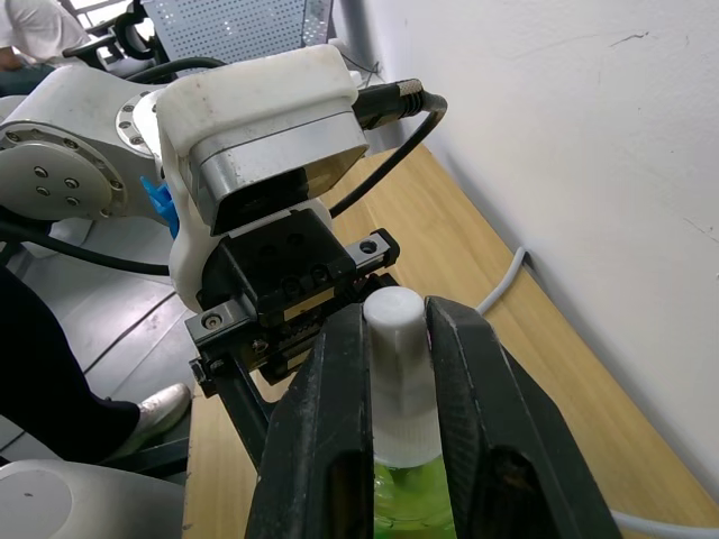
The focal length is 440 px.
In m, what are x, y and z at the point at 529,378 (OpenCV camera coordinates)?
(0.027, 0.017, 0.070)

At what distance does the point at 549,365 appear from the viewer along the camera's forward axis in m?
0.303

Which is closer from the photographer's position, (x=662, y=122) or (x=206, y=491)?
(x=662, y=122)

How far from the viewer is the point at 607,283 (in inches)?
11.99

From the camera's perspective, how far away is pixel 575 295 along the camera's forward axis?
1.157ft

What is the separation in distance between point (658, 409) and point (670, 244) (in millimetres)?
112

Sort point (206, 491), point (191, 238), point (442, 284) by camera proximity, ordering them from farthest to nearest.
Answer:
point (442, 284)
point (206, 491)
point (191, 238)

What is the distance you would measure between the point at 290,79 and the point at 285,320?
72 mm

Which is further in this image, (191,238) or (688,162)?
(688,162)

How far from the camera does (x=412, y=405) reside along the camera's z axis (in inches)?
4.22

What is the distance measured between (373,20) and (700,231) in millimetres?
734

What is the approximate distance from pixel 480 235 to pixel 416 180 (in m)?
0.132

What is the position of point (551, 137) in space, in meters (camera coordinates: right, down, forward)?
(0.145, -0.101, 0.323)

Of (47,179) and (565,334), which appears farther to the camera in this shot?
(565,334)

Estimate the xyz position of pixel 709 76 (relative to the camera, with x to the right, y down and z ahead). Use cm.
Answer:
(15.0, -8.4, 18.2)

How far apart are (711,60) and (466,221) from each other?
267 millimetres

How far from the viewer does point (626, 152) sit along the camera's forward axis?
0.246 metres

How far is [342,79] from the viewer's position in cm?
10.2

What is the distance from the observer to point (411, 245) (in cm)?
42.8

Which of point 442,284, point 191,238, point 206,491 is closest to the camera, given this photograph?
point 191,238

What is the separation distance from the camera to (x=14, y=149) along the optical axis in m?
0.180

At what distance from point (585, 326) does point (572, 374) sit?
2.52 inches

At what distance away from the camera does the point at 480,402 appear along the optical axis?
65mm
